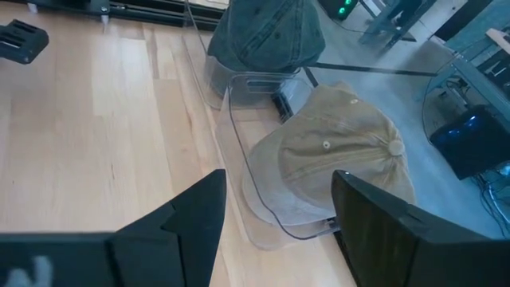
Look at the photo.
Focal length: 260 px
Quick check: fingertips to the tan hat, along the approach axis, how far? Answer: 18.4 centimeters.
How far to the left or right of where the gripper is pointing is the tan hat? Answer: Right: 8.6 centimeters.
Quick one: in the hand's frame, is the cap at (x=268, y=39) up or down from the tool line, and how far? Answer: Up: 6.5 centimeters.
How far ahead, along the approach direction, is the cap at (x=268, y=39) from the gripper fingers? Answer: 34.9 centimeters.
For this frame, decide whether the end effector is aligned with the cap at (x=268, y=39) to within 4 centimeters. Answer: Nope.
